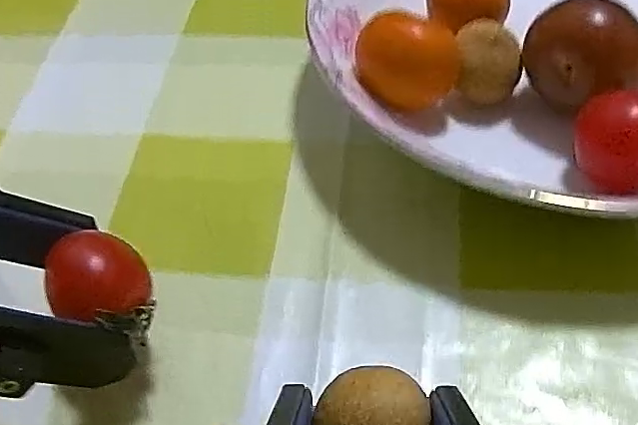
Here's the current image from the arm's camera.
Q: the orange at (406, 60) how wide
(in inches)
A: 1.3 in
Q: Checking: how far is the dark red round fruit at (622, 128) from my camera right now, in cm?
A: 20.1 cm
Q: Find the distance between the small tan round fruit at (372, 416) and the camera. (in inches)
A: 5.4 in
